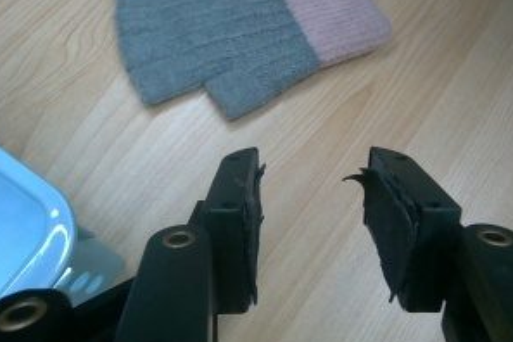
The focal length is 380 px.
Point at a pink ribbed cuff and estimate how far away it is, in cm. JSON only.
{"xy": [342, 21], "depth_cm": 22.7}
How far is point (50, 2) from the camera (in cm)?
23.3
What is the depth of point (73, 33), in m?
0.226
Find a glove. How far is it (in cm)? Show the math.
Location: (234, 35)
Endpoints: (120, 49), (372, 49)
Span in pixels = 372 - 120 = 252 px
Physical span ≈ 14.8 cm
Depth = focal length * physical span / span in pixels = 380 * 14.8 / 252 = 22.3 cm
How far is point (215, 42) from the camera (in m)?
0.223
